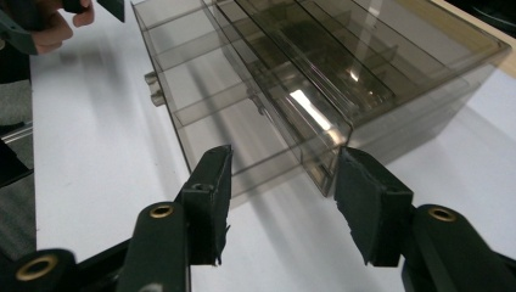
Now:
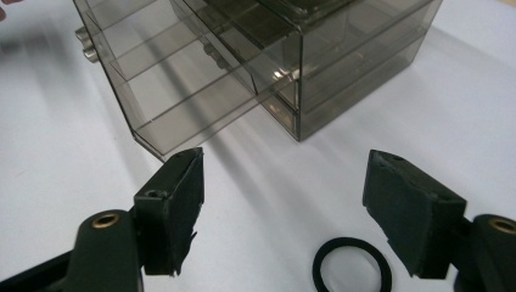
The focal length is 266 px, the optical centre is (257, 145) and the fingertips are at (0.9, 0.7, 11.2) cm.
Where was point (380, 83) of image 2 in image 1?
[408, 150]
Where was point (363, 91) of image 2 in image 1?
[392, 157]
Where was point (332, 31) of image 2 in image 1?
[378, 123]
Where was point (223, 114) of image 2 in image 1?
[269, 177]
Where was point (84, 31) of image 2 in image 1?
[153, 75]
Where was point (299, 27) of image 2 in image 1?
[351, 122]
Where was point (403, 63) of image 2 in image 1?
[431, 135]
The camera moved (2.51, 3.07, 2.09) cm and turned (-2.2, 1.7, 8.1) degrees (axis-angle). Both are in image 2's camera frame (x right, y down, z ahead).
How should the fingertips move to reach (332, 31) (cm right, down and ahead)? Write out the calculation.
Match in image 1: (378, 123)
Lens distortion: small
With the camera's turn undone = (378, 123) rotated by (2.2, -1.7, -8.1) degrees = (364, 97)
Parallax in y = 97 - 31 = 66 px
Pixels from centre = 97 - 145 = -48 px
Depth = (focal length * move down - pixels from centre * move ahead) / parallax = (266 * 3.07 - (-48) * 2.09) / 66 = (816.62 - (-100.32)) / 66 = 916.94 / 66 = 13.9 cm
Right of the camera ~ 4.0 cm
Down from the camera ~ -6.1 cm
From the fingertips = (right, down, depth) - fingertips = (4.0, -6.1, 13.9) - (0.9, 0.7, 11.2) = (3.1, -6.8, 2.7) cm
Would closing now pinch that exact spot? no
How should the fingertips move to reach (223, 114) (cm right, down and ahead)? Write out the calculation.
Match in image 1: (269, 177)
Lens distortion: small
With the camera's turn undone = (269, 177) rotated by (2.2, -1.7, -8.1) degrees = (265, 165)
Parallax in y = 165 - 114 = 51 px
Pixels from centre = 165 - 145 = 20 px
Depth = (focal length * move down - pixels from centre * move ahead) / parallax = (266 * 3.07 - 20 * 2.09) / 51 = (816.62 - 41.8) / 51 = 774.82 / 51 = 15.2 cm
Right of the camera = (x - centre x) * depth / focal length = (223 - 257) * 15.2 / 266 = -1.9 cm
Down from the camera = (y - centre y) * depth / focal length = (114 - 145) * 15.2 / 266 = -1.8 cm
From the fingertips = (right, down, depth) - fingertips = (-1.9, -1.8, 15.2) - (0.9, 0.7, 11.2) = (-2.8, -2.5, 4.0) cm
Would closing now pinch that exact spot? no
